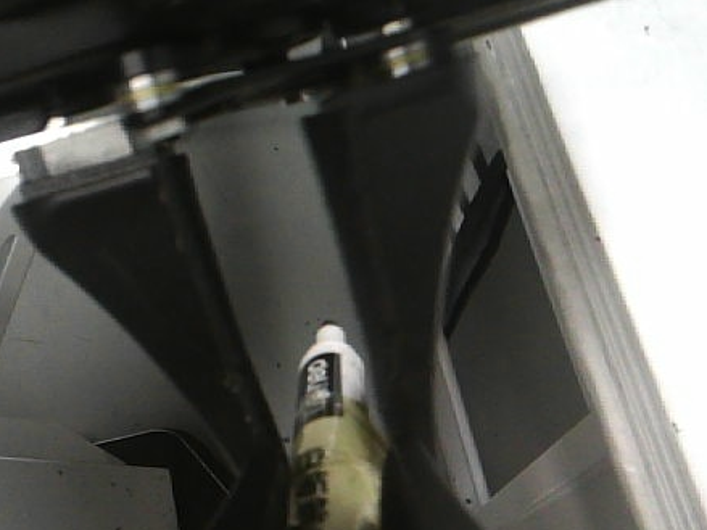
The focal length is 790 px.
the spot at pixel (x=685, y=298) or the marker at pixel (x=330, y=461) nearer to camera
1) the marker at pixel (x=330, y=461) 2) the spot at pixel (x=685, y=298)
1
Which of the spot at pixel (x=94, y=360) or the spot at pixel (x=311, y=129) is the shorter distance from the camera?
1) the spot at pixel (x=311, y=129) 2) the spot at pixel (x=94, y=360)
1
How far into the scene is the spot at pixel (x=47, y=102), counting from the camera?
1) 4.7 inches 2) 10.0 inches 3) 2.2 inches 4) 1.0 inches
1
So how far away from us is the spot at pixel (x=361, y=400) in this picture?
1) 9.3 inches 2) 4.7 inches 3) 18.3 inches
2
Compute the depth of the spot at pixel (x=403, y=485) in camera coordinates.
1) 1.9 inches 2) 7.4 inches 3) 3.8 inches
3
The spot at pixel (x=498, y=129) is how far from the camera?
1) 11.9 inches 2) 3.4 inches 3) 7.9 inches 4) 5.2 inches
1
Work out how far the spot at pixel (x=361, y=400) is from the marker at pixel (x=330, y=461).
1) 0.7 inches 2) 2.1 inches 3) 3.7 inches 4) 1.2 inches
1
